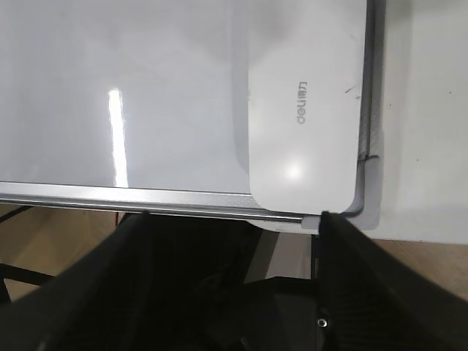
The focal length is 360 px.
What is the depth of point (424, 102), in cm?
21.8
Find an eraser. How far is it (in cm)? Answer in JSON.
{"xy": [307, 131], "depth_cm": 19.8}
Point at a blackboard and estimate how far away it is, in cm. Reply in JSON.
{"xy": [146, 95], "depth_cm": 25.4}
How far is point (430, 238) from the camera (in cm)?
23.6
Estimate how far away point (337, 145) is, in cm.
19.7
